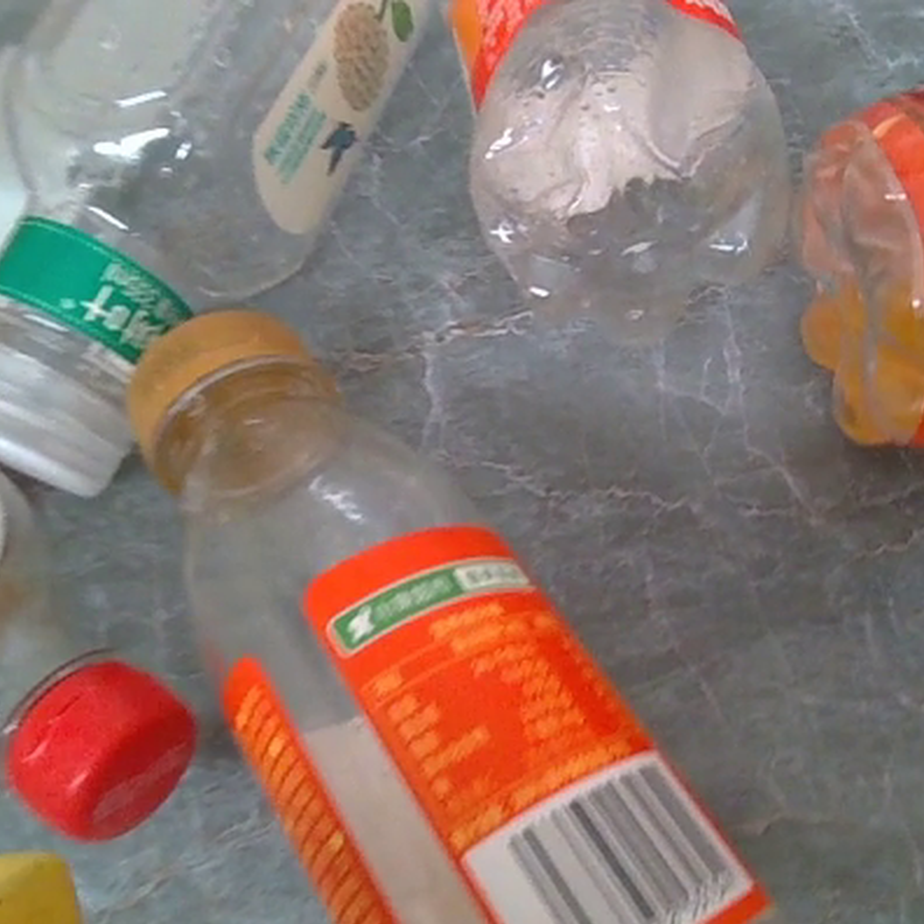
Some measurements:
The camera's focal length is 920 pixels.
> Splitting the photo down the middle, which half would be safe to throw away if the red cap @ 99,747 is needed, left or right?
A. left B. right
B. right
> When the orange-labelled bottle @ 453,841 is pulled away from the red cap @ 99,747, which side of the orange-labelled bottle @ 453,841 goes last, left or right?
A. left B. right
A. left
